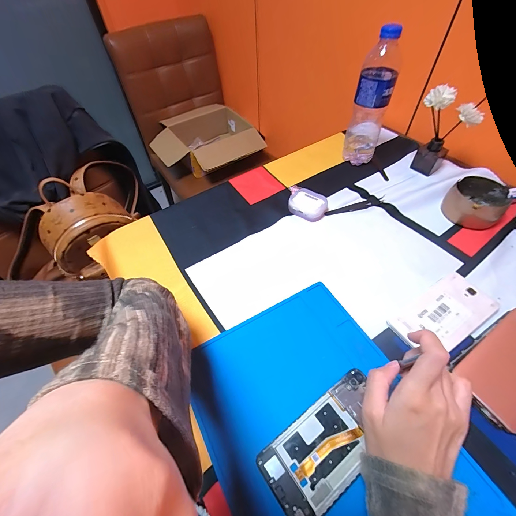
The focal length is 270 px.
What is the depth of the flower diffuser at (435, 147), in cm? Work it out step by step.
Opposite edges: (473, 103), (412, 169)
True size ≈ 16.8 cm
Apparent size = √((473 - 412)² + (169 - 103)²) = 90 px
Depth = focal length × true size / apparent size = 270 × 16.8 / 90 = 50.4 cm
